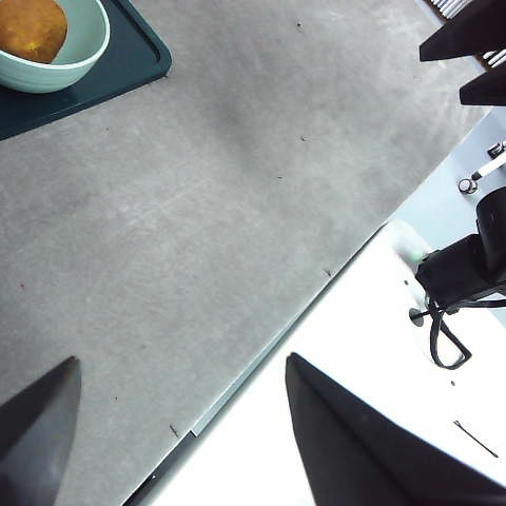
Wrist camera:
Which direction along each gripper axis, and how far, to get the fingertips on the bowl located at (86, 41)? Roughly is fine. The gripper should go 8 centimetres left, 10 centimetres up and 32 centimetres forward.
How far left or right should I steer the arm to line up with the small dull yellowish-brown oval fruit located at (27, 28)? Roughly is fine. About 12 centimetres left.
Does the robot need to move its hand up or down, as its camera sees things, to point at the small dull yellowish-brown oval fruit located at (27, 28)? Up in the wrist-cam view.
